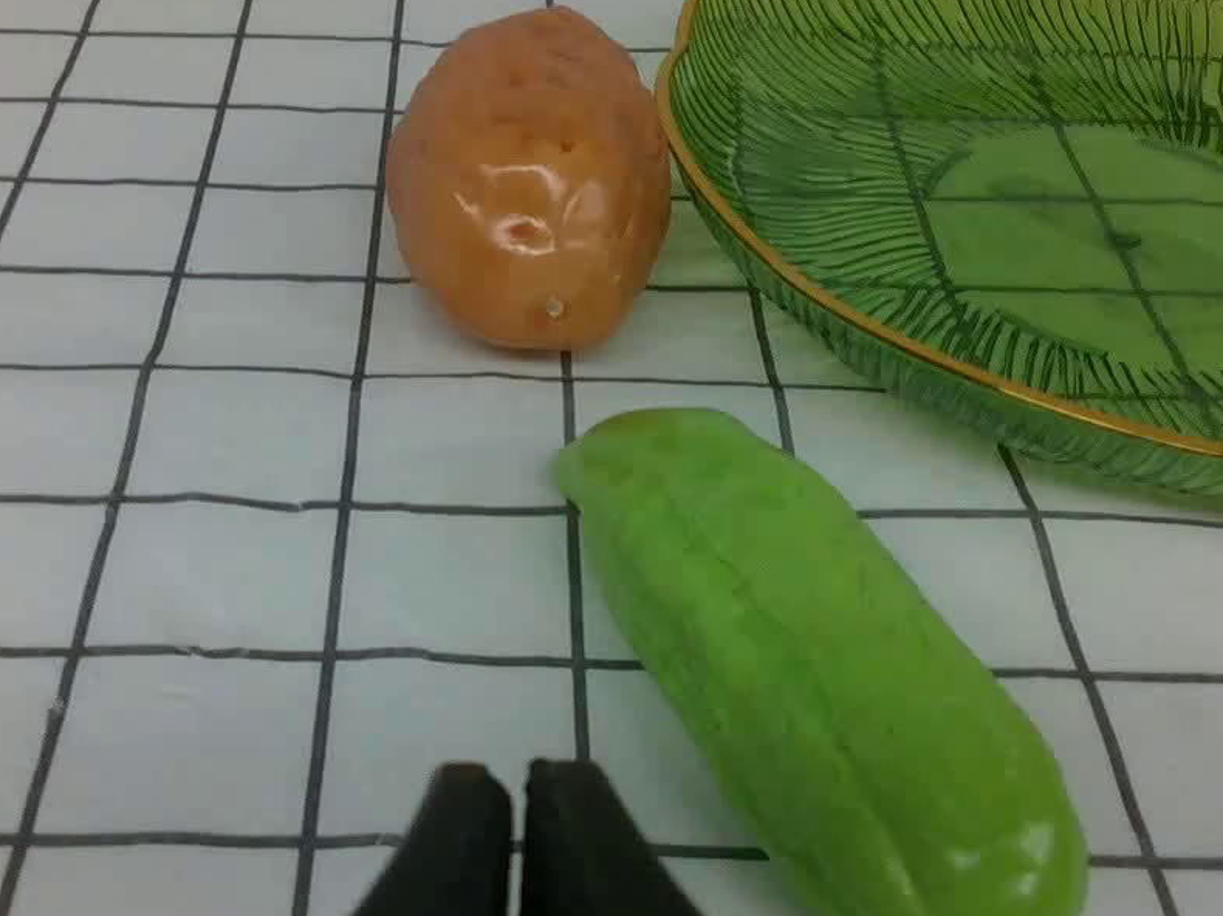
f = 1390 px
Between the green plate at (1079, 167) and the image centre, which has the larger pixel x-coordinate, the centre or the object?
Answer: the object
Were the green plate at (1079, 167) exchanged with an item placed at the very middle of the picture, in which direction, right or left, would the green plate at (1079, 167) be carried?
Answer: left
